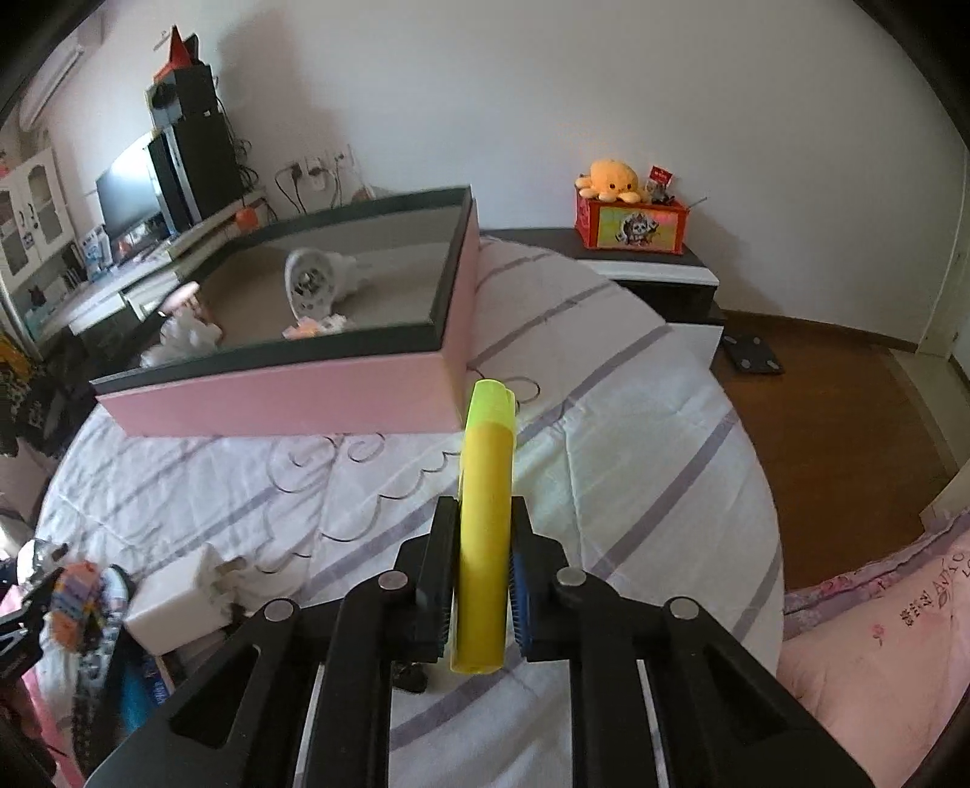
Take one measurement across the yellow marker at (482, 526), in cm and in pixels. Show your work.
Physical span: about 1.3 cm
Edges: (460, 525), (509, 528)
Span in pixels = sqrt((509 - 460)^2 + (528 - 525)^2) = 49 px
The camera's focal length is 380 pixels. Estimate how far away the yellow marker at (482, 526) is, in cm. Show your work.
Depth = focal length * physical span / span in pixels = 380 * 1.3 / 49 = 10.1 cm
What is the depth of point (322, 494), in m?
0.16
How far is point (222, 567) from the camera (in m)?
0.12
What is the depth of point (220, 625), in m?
0.10
